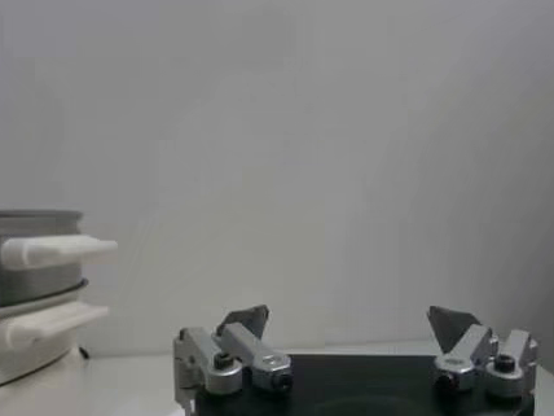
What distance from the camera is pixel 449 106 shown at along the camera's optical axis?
66.0cm

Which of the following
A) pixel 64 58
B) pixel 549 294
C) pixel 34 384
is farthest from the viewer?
pixel 64 58

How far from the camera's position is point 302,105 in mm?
680

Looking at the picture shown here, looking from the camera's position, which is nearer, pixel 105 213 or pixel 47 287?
pixel 47 287

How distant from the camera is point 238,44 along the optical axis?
688 millimetres

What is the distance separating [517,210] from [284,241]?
0.385m

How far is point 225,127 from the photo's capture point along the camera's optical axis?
691mm

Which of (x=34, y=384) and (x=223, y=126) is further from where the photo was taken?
(x=223, y=126)

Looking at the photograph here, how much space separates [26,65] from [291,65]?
41.8cm

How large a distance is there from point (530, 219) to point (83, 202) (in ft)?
2.369

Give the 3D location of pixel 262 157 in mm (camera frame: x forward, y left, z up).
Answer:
(686, 21, 80)

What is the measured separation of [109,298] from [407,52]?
0.618 m

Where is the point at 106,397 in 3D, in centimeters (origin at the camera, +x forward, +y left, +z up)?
(54.4, 20.7, -23.2)

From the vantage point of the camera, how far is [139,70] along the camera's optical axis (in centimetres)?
70.3

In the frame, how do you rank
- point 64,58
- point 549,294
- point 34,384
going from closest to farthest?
point 34,384 < point 549,294 < point 64,58

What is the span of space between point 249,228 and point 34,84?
0.407m

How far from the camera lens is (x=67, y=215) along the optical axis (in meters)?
0.415

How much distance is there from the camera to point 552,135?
64.6 cm

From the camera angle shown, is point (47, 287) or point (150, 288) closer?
point (47, 287)

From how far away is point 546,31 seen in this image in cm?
64.5

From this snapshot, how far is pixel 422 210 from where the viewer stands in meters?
0.665

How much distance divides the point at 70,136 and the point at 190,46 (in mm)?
238

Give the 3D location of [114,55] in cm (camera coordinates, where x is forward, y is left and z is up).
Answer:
(70.7, 25.3, 24.1)
